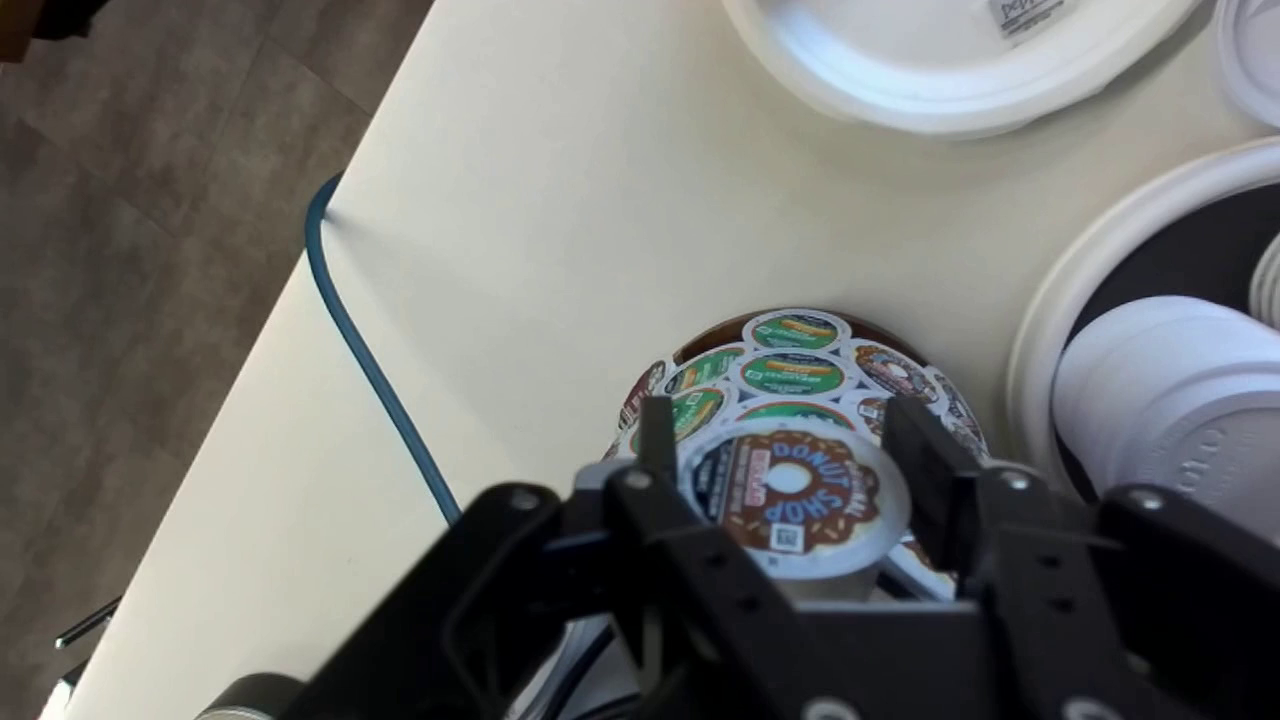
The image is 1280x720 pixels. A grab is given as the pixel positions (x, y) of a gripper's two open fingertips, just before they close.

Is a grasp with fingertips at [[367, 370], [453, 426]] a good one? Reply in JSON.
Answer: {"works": false, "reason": "finger_hits_object"}

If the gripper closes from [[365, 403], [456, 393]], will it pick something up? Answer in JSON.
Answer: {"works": true}

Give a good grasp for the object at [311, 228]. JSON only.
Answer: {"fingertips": [[353, 363], [422, 320]]}

